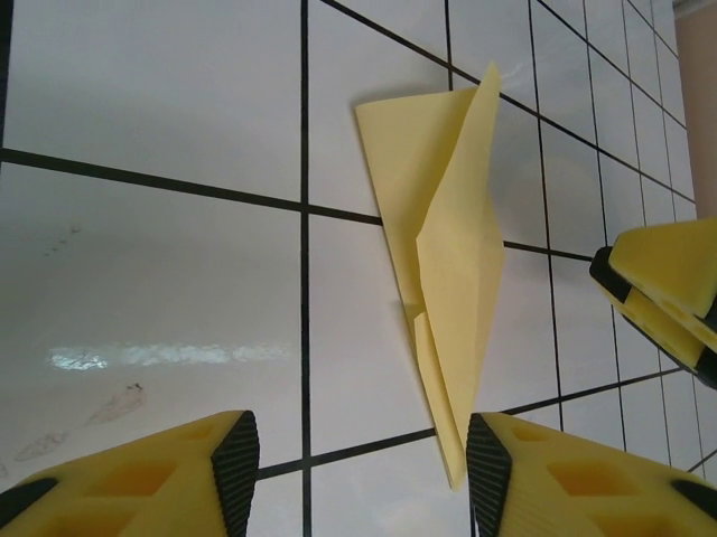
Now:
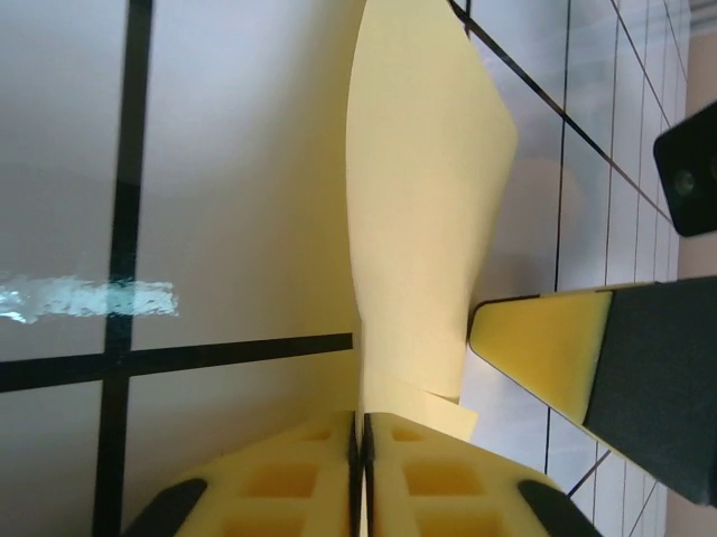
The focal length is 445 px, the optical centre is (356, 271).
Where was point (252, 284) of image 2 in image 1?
[96, 131]
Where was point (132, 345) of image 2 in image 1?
[4, 144]
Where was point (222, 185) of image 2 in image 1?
[70, 69]
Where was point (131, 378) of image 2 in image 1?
[3, 163]
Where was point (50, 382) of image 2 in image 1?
out of view
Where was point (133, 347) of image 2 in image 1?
[5, 146]
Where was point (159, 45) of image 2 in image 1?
out of view
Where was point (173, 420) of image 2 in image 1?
[33, 195]
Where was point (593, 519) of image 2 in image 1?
hidden
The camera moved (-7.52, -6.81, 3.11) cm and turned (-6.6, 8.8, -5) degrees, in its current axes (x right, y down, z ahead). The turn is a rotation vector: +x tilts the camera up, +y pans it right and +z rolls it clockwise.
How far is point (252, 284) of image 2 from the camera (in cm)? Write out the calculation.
Same point in image 1: (96, 131)
Lens distortion: small
With the camera's turn undone = (96, 131) rotated by (6.6, -8.8, 5) degrees = (-4, 23)
Disparity in y = 23 - 284 = -261 px
Pixels from centre = 23 - 271 = -248 px
Depth = (focal length * move down - pixels from centre * move ahead) / disparity = (445 * (-6.81) - (-248) * 3.11) / (-261) = (-3030.45 - (-771.28)) / (-261) = -2259.17 / (-261) = 8.7 cm
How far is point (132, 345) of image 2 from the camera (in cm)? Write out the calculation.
Same point in image 1: (4, 144)
Lens distortion: small
With the camera's turn undone = (4, 144) rotated by (6.6, -8.8, 5) degrees = (-128, 21)
Disparity in y = 21 - 345 = -324 px
Pixels from centre = 21 - 271 = -250 px
Depth = (focal length * move down - pixels from centre * move ahead) / disparity = (445 * (-6.81) - (-250) * 3.11) / (-324) = (-3030.45 - (-777.5)) / (-324) = -2252.95 / (-324) = 7.0 cm
